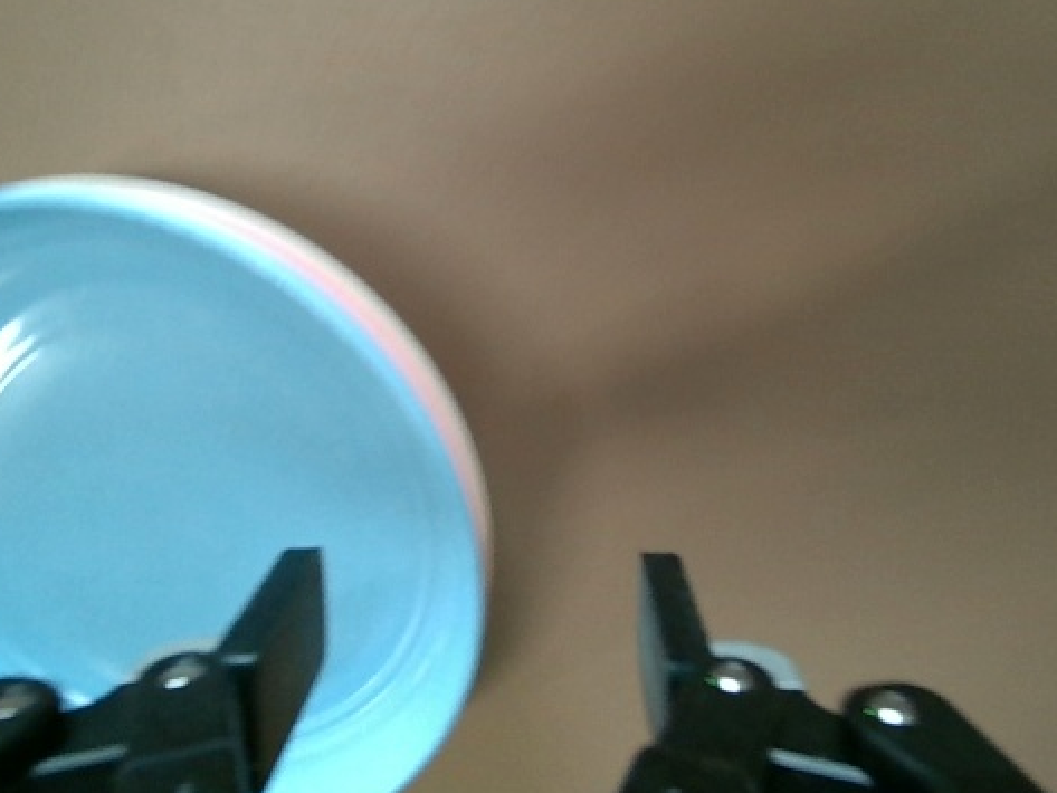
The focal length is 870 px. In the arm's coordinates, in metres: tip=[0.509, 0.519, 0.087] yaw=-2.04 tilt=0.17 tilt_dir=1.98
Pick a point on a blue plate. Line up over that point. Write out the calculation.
Blue plate: at (108, 392)
Spot straight below the gripper: (536, 415)
Error right in the picture ~ -0.122 m
Error up in the picture ~ 0.010 m
Picture right, in the arm's axes = (cos(yaw), sin(yaw)) = (cos(-2.04), sin(-2.04)) = (-0.452, -0.892)
Picture up, in the arm's axes = (-sin(yaw), cos(yaw)) = (0.892, -0.452)
Move = error right * picture right + error up * picture up = -0.122 * (-0.452, -0.892) + 0.010 * (0.892, -0.452) = (0.064, 0.104) m
Goal = tip + move = (0.509, 0.519) + (0.064, 0.104) = (0.573, 0.623) m
Length of the move = sqrt(0.064**2 + 0.104**2) = 0.122 m
Lined up already (within 0.02 m)? 0.122 >= 0.02, so no
